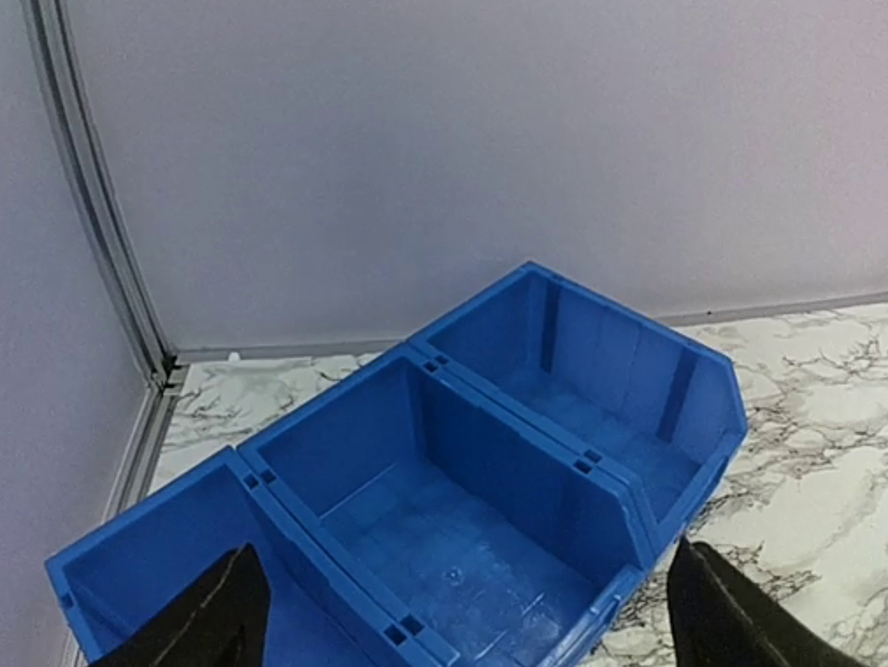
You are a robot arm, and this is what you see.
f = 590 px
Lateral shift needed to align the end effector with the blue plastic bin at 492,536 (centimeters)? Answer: right 2 cm
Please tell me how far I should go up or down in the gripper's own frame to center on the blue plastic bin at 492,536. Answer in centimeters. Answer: down 27 cm
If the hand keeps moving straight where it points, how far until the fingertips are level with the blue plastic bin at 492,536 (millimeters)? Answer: 239 mm
